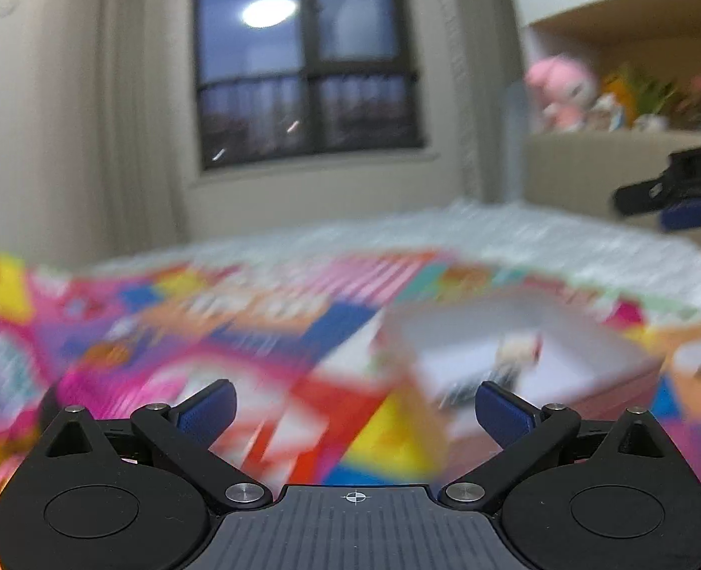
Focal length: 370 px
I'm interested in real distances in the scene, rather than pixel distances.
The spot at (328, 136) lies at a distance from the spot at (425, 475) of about 2155 mm.
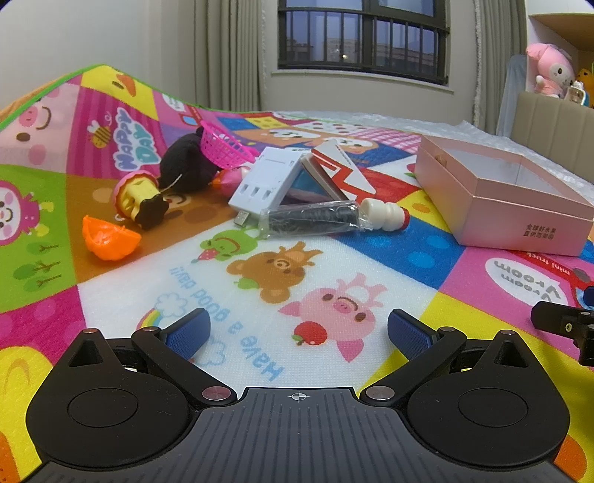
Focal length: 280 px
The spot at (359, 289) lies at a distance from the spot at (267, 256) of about 75 mm.
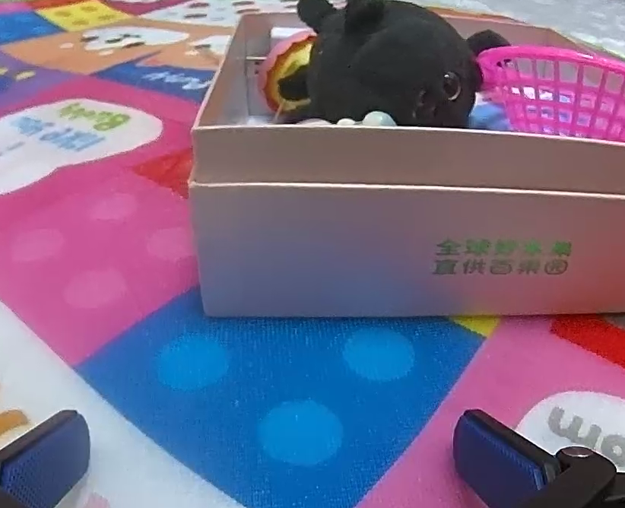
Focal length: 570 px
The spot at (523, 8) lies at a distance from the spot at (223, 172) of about 842 mm.
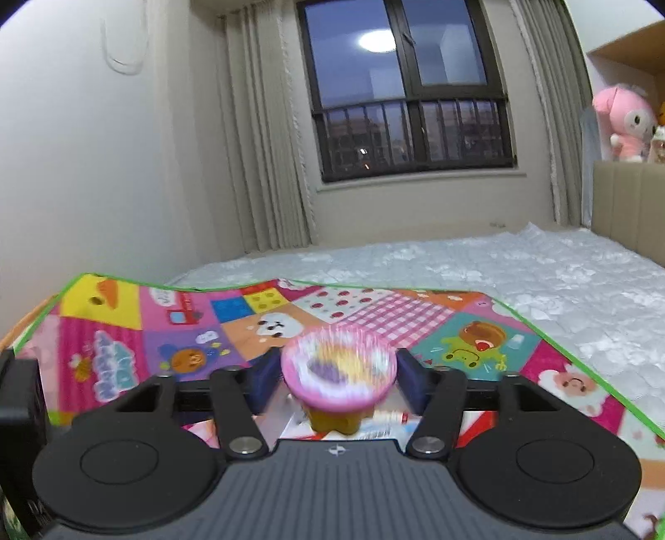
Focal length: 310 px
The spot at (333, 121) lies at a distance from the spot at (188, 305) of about 1756 mm.
